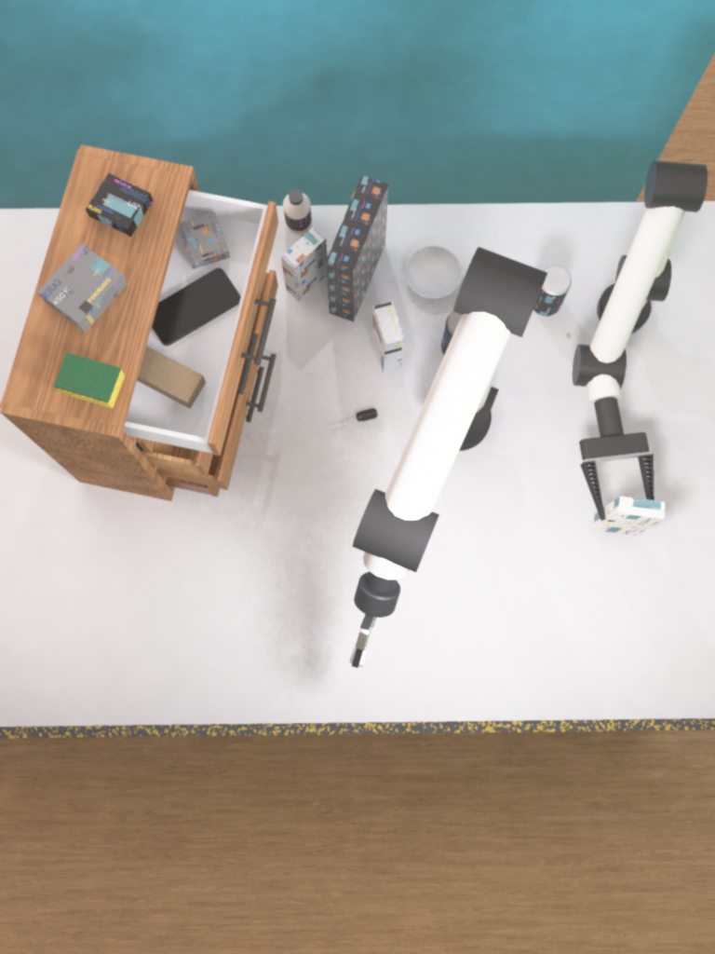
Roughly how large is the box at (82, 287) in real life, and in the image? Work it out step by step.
Physical size ≈ 11.2 cm
Edge pixels: (59, 313), (105, 262)
Apparent size = sqrt((105 - 59)^2 + (313 - 262)^2) = 69 px
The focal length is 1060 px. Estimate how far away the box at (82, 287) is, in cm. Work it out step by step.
Distance from the camera = focal length * physical size / apparent size = 1060 * 11.2 / 69 = 172.1 cm
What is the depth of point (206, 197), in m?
1.819
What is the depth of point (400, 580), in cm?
213.3
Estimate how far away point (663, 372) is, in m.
2.235
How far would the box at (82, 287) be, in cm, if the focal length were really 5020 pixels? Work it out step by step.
Distance from the camera = focal length * physical size / apparent size = 5020 * 11.2 / 69 = 814.8 cm
